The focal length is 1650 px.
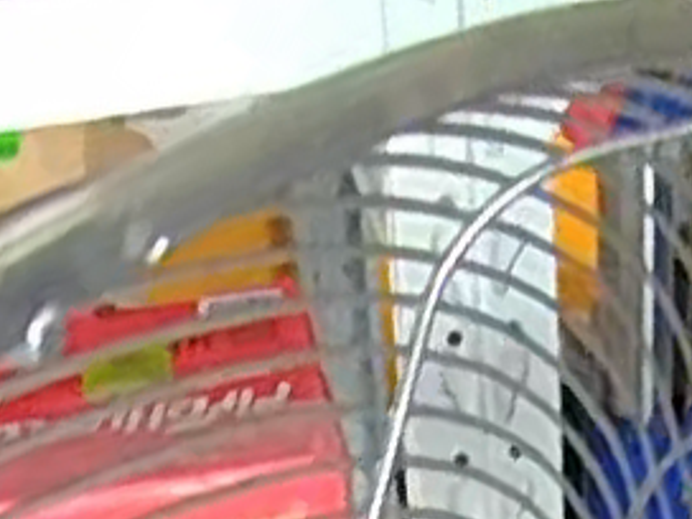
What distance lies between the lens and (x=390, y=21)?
0.71 meters

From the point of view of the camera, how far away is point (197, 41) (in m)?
0.83

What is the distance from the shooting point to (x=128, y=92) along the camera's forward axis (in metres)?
0.91

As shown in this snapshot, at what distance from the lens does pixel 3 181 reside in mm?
1011

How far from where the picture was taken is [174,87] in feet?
2.83

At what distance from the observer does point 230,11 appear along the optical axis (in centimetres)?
78.8

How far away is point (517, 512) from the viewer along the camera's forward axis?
2.880 ft

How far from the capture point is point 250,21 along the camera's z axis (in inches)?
30.64
